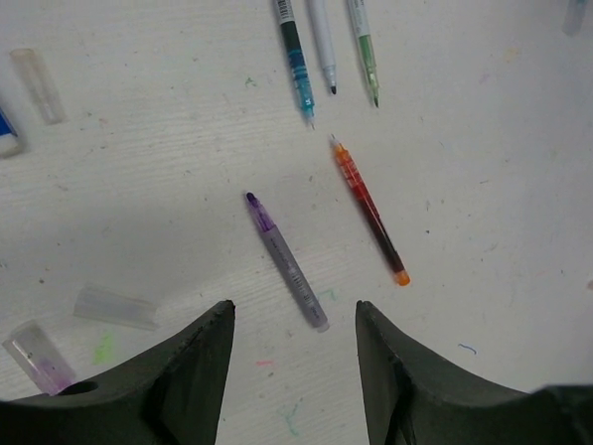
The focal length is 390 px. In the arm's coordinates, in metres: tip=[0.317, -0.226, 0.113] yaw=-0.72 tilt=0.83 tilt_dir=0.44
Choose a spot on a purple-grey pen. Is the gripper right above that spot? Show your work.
Purple-grey pen: at (273, 238)
Where the gripper would land: (236, 265)
Error right in the picture ≈ 0.023 m
Error up in the picture ≈ 0.016 m
Picture right, in the arm's axes = (cos(yaw), sin(yaw)) = (cos(-0.72), sin(-0.72)) = (0.752, -0.659)
Picture up, in the arm's axes = (-sin(yaw), cos(yaw)) = (0.659, 0.752)
Move = error right · picture right + error up · picture up = 0.023 · (0.752, -0.659) + 0.016 · (0.659, 0.752) = (0.028, -0.003) m
Goal = tip + move = (0.317, -0.226) + (0.028, -0.003) = (0.345, -0.229) m
Distance to move = √(0.028² + (-0.003)²) = 0.028 m
Lined up (within 0.02 m)? 0.028 ≥ 0.02, so no
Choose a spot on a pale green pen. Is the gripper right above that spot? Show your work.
Pale green pen: at (362, 17)
Where the gripper would land: (236, 265)
Error right in the picture ≈ 0.081 m
Error up in the picture ≈ 0.160 m
Picture right, in the arm's axes = (cos(yaw), sin(yaw)) = (cos(-0.72), sin(-0.72)) = (0.752, -0.659)
Picture up, in the arm's axes = (-sin(yaw), cos(yaw)) = (0.659, 0.752)
Move = error right · picture right + error up · picture up = 0.081 · (0.752, -0.659) + 0.160 · (0.659, 0.752) = (0.166, 0.067) m
Goal = tip + move = (0.317, -0.226) + (0.166, 0.067) = (0.483, -0.159) m
Distance to move = √(0.166² + 0.067²) = 0.179 m
Lined up (within 0.02 m)? 0.179 ≥ 0.02, so no
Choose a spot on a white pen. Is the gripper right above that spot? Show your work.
White pen: at (324, 54)
Where the gripper would land: (236, 265)
Error right in the picture ≈ 0.056 m
Error up in the picture ≈ 0.134 m
Picture right, in the arm's axes = (cos(yaw), sin(yaw)) = (cos(-0.72), sin(-0.72)) = (0.752, -0.659)
Picture up, in the arm's axes = (-sin(yaw), cos(yaw)) = (0.659, 0.752)
Move = error right · picture right + error up · picture up = 0.056 · (0.752, -0.659) + 0.134 · (0.659, 0.752) = (0.130, 0.064) m
Goal = tip + move = (0.317, -0.226) + (0.130, 0.064) = (0.447, -0.162) m
Distance to move = √(0.130² + 0.064²) = 0.145 m
Lined up (within 0.02 m)? 0.145 ≥ 0.02, so no
